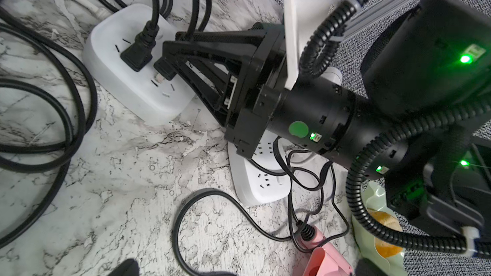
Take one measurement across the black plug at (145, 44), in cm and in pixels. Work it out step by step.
Physical size ≈ 4.0 cm
Edge pixels: (128, 65), (158, 29)
Apparent size = √((158 − 128)² + (65 − 29)²) = 47 px
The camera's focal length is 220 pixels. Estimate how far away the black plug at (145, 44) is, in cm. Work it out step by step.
Depth = focal length × physical size / apparent size = 220 × 4.0 / 47 = 18.7 cm
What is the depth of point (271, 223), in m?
0.319
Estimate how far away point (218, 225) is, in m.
0.251
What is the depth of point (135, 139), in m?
0.208
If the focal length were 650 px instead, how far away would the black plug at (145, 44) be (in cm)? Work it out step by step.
Depth = focal length × physical size / apparent size = 650 × 4.0 / 47 = 55.3 cm
